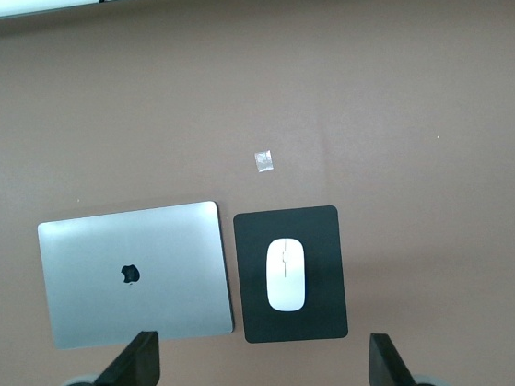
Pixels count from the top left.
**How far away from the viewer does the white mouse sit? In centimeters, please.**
53.6 cm

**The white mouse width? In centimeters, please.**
5.7 cm

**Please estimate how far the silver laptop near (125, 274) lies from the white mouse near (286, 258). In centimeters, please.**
26.0 cm

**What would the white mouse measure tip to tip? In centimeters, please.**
11.0 cm

